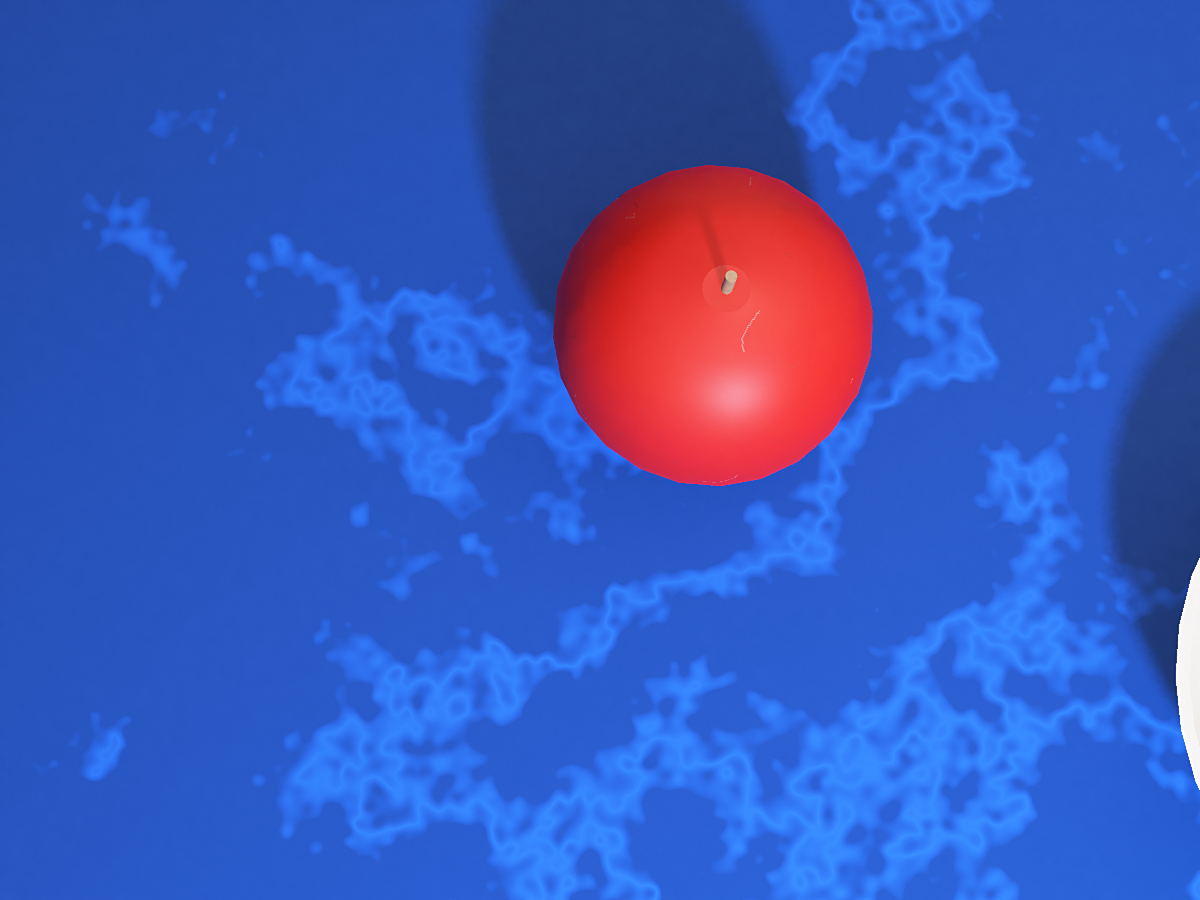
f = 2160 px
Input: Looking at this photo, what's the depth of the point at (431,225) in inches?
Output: 21.0 inches.
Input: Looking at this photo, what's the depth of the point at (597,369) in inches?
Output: 18.7 inches.
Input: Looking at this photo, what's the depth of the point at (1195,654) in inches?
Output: 19.4 inches.
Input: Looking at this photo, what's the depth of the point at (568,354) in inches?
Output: 19.0 inches.
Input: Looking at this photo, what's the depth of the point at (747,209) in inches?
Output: 18.6 inches.
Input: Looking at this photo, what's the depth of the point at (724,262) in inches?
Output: 18.3 inches.
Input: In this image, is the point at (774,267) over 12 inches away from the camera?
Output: Yep.
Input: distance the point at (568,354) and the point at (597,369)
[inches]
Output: 0.4 inches.
